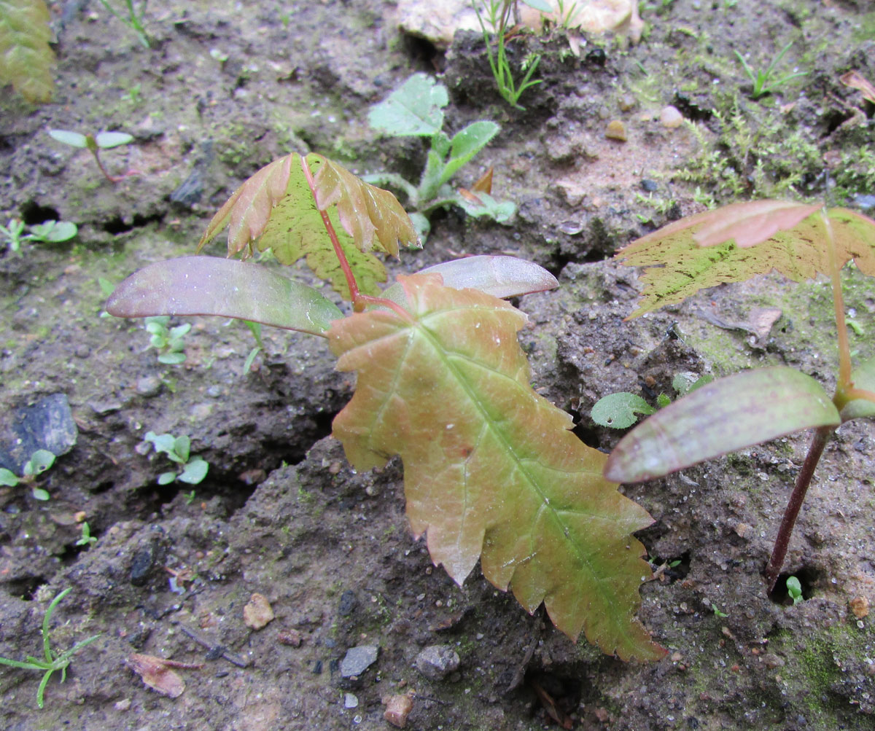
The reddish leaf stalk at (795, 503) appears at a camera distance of ninety millimetres.
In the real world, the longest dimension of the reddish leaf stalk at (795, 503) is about twenty millimetres.
